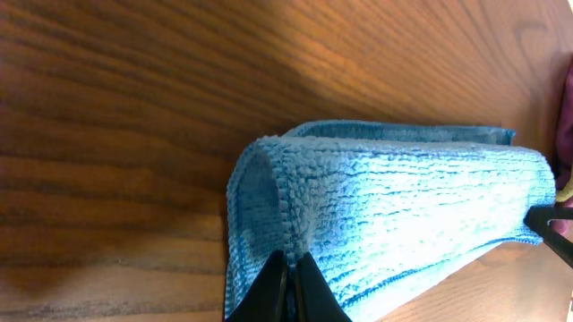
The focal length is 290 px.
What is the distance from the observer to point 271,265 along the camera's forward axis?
80mm

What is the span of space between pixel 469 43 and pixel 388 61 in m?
0.111

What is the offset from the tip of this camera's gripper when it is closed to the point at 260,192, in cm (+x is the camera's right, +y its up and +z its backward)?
(-0.8, 2.3, -0.4)

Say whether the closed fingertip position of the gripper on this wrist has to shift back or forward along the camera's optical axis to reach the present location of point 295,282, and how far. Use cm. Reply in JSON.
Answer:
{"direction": "back", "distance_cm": 2.2}

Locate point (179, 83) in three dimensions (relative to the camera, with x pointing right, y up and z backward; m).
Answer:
(-0.038, 0.027, -0.100)

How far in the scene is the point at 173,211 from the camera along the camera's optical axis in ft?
0.341

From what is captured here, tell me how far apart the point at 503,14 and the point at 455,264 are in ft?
0.758

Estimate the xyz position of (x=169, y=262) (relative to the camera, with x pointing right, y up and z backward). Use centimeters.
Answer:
(-4.3, -3.7, -10.5)

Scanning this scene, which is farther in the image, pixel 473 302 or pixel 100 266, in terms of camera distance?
pixel 473 302

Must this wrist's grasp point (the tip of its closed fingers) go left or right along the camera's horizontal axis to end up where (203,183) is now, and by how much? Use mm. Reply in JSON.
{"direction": "left", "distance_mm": 31}

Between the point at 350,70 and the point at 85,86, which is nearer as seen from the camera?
the point at 85,86

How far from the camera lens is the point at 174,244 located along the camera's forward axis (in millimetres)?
106

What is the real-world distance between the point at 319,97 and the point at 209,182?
0.066 m

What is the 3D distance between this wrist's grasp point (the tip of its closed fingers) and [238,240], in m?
0.023

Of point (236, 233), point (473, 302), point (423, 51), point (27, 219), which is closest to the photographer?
point (27, 219)

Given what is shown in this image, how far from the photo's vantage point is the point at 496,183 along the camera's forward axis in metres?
0.194

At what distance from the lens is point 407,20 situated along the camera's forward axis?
0.175 m

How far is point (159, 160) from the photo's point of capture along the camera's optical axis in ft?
0.325

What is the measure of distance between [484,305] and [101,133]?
0.415m

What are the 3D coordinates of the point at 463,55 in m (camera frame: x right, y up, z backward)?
(0.136, 0.083, -0.225)

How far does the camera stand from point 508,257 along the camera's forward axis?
362 millimetres

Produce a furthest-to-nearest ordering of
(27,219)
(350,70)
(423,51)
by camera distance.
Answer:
(423,51) → (350,70) → (27,219)

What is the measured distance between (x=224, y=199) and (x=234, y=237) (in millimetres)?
16

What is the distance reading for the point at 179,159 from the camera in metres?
0.103

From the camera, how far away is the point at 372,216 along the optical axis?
12.0 centimetres

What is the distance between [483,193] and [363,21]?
131 millimetres
